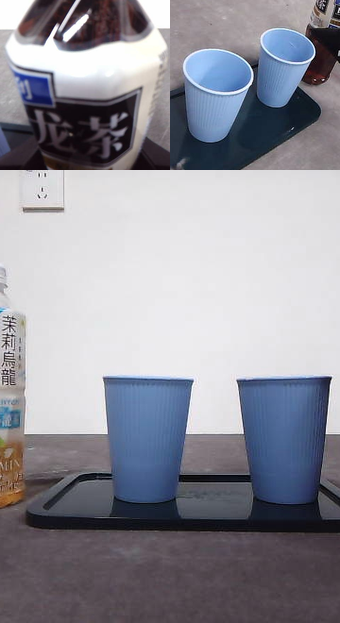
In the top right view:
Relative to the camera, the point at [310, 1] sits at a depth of 0.84 m.
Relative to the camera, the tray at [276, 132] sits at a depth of 0.48 m.
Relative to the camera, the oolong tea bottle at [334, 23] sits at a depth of 0.50 m.
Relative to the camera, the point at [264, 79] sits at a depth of 0.48 m.
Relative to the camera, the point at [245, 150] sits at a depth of 0.44 m.
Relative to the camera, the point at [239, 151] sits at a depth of 0.44 m.
